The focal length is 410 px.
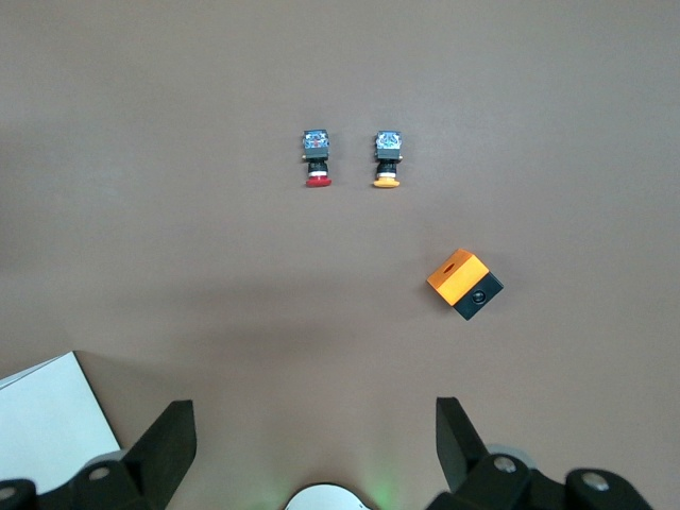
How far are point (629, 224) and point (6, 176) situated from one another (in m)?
0.963

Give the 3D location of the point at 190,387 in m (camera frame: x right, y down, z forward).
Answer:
(-0.251, 0.216, 0.675)

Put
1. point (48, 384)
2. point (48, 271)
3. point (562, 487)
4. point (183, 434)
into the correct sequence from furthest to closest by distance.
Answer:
point (48, 271)
point (48, 384)
point (183, 434)
point (562, 487)

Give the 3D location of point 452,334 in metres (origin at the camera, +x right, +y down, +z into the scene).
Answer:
(0.176, 0.124, 0.659)

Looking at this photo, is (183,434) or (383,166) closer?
(183,434)

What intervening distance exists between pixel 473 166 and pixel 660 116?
0.283 m

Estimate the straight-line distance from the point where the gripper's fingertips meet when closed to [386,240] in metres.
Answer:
0.488

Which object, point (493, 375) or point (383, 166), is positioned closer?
point (383, 166)

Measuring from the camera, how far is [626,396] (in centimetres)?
67.0

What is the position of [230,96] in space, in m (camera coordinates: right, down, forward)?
(-0.167, -0.238, 0.608)

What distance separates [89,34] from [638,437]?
1.072 metres

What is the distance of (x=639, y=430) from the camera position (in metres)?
0.679

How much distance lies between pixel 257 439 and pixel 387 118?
1.836 ft

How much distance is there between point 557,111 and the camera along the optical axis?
0.605 metres

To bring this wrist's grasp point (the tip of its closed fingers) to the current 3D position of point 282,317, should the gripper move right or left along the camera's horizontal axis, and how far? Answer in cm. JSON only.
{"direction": "left", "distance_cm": 8.6}

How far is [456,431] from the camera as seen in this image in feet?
0.406

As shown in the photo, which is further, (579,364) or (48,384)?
(579,364)

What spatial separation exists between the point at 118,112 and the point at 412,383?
0.623 meters

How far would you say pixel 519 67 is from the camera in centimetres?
59.6

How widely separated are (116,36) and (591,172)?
73.5 cm

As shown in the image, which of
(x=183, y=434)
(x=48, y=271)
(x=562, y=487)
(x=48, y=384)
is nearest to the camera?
(x=562, y=487)

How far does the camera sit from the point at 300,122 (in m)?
0.612

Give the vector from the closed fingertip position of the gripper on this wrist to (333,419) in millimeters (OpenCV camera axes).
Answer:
(-5, 211, 519)

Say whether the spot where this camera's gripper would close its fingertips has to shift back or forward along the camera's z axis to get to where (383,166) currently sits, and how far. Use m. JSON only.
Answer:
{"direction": "forward", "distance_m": 0.438}

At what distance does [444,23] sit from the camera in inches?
23.15

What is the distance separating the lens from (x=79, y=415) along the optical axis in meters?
0.623

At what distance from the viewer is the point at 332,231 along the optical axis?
0.637 m
